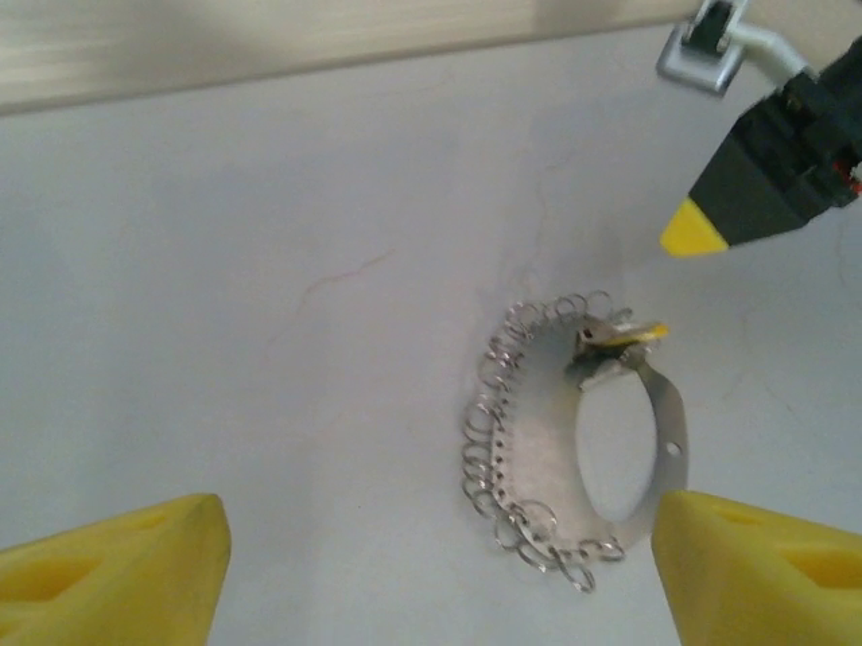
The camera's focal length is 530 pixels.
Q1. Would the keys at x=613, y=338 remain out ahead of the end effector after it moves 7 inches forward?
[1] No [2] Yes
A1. 2

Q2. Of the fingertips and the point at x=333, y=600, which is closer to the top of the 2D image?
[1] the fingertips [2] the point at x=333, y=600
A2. 1

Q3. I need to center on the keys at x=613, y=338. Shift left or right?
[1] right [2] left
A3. 1

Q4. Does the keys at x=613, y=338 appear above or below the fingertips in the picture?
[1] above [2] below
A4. 1

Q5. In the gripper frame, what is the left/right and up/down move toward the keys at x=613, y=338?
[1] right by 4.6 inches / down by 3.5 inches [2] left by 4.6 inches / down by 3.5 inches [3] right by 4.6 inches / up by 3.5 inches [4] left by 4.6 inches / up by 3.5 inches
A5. 1

